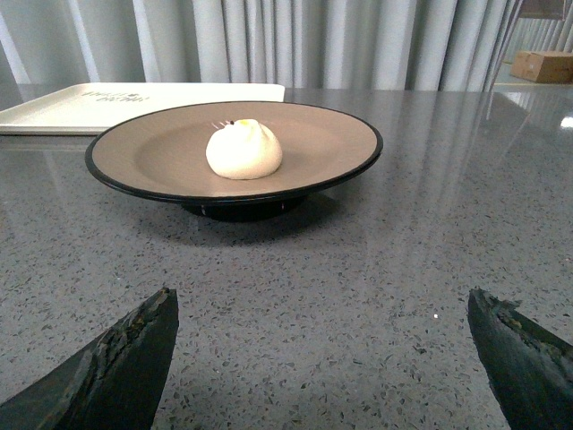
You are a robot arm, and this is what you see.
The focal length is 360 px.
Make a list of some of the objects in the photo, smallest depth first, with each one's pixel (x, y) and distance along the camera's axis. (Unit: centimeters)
- cream steamed bun: [244, 149]; 25.9 cm
- brown plate: [159, 155]; 29.9 cm
- cream tray: [90, 108]; 54.5 cm

